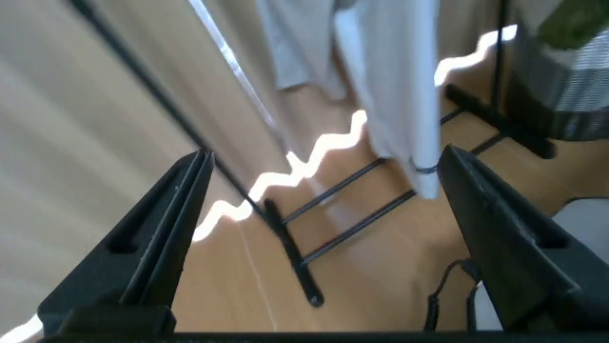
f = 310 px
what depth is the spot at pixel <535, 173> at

77.4 centimeters

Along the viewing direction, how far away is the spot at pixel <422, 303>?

69.4 centimeters

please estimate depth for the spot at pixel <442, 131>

92.8 centimeters

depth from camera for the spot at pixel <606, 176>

73.0 centimeters

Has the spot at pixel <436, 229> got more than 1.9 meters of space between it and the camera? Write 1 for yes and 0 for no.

0

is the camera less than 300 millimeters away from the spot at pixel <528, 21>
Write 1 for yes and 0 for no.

0

